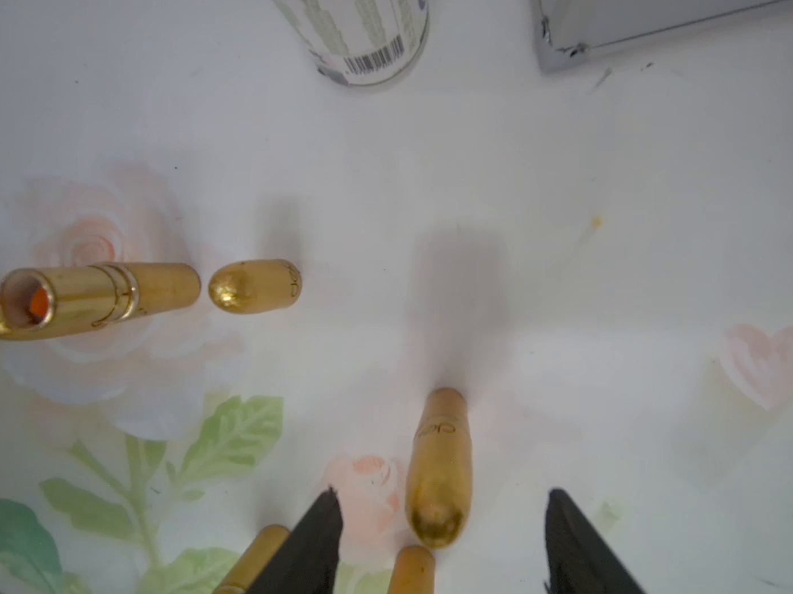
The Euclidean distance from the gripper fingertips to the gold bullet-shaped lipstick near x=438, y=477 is 0.6 cm.
